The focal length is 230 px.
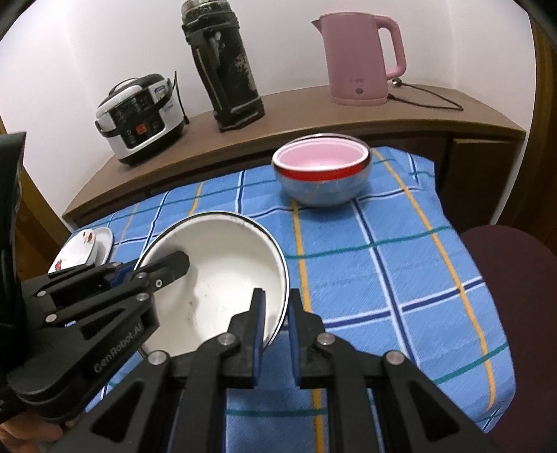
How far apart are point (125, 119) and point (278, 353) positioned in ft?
1.773

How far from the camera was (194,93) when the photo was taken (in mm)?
643

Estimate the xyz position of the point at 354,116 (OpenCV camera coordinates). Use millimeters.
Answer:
(146, -214, 384)

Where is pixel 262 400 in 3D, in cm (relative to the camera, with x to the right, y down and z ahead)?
(-1.2, 13.9, 14.2)

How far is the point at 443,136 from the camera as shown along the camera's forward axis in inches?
14.41

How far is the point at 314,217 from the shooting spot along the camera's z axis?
0.281m

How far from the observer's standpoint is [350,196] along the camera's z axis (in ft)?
0.840

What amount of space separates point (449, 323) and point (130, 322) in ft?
0.776

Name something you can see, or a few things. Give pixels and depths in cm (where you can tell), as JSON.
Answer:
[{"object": "dark red chair seat", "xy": [519, 299]}, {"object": "red-banded pink bowl", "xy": [319, 159], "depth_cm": 31.2}, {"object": "steel bowl", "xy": [322, 189], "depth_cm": 24.0}, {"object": "large white enamel bowl", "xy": [220, 270], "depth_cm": 15.8}]

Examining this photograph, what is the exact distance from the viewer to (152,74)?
1.296 feet

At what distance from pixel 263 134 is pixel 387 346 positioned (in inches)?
14.72

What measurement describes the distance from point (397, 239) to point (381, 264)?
0.134 ft

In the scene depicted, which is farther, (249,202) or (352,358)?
(249,202)

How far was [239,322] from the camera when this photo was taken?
9.1 cm

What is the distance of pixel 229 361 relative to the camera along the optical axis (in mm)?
68

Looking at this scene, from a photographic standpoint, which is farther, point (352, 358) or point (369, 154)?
point (369, 154)

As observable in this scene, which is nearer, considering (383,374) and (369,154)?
(383,374)

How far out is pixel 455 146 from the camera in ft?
1.193
